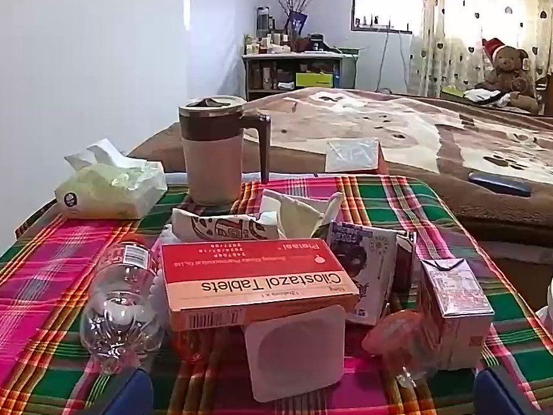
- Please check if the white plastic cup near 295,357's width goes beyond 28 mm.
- yes
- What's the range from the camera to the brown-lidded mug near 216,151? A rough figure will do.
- ~46 cm
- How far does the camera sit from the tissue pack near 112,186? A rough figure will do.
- ~44 cm
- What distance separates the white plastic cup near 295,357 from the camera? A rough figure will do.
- ~23 cm
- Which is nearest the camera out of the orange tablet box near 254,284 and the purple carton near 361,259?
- the orange tablet box
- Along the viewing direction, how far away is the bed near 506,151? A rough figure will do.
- ~109 cm
